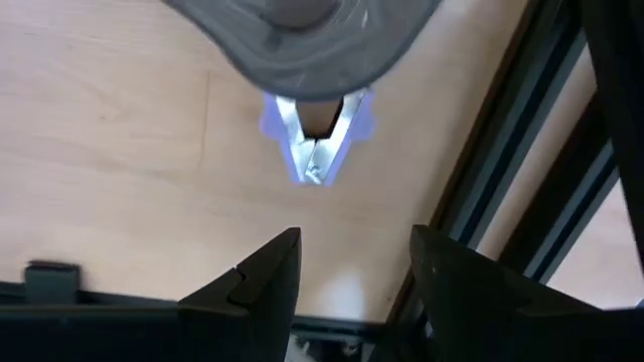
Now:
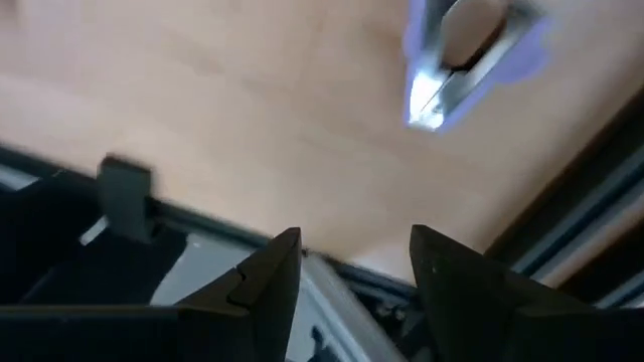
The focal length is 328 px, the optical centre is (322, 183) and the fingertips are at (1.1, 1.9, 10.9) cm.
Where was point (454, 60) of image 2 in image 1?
[318, 127]
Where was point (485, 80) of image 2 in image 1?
[345, 141]
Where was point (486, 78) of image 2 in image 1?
[345, 139]
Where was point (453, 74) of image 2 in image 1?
[318, 141]
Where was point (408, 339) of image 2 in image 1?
out of view
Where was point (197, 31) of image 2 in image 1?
[97, 139]
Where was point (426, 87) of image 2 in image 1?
[301, 155]
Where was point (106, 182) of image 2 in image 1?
[32, 283]
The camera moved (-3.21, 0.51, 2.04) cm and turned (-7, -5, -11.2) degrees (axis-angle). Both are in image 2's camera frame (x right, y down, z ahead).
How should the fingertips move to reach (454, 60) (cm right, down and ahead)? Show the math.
Same point in image 1: (318, 127)
Lens distortion: small
With the camera's turn undone = (318, 127) rotated by (7, 5, 11.2) degrees = (362, 88)
Disparity in x = 362 - 454 = -92 px
Pixels from centre = 362 - 322 = 40 px
Depth = (focal length * move right - pixels from centre * move ahead) / disparity = (328 * (-3.21) - 40 * 2.04) / (-92) = (-1052.88 - 81.6) / (-92) = -1134.48 / (-92) = 12.3 cm
Right of the camera = (x - centre x) * depth / focal length = (454 - 322) * 12.3 / 328 = 5.0 cm
Down from the camera = (y - centre y) * depth / focal length = (60 - 183) * 12.3 / 328 = -4.6 cm
Offset = (right, down, depth) - fingertips = (5.0, -4.6, 12.3) - (1.1, 1.9, 10.9) = (3.9, -6.5, 1.4) cm
Between the fingers? no
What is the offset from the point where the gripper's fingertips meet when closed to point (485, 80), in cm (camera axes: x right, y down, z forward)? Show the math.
Same point in image 1: (345, 141)
Lens distortion: small
With the camera's turn undone = (345, 141) rotated by (7, 5, 11.2) degrees = (387, 107)
Disparity in x = 387 - 485 = -98 px
Pixels from centre = 387 - 322 = 65 px
Depth = (focal length * move right - pixels from centre * move ahead) / disparity = (328 * (-3.21) - 65 * 2.04) / (-98) = (-1052.88 - 132.6) / (-98) = -1185.48 / (-98) = 12.1 cm
Right of the camera = (x - centre x) * depth / focal length = (485 - 322) * 12.1 / 328 = 6.0 cm
Down from the camera = (y - centre y) * depth / focal length = (80 - 183) * 12.1 / 328 = -3.8 cm
Offset = (right, down, depth) - fingertips = (6.0, -3.8, 12.1) - (1.1, 1.9, 10.9) = (4.9, -5.7, 1.2) cm
Between the fingers? no
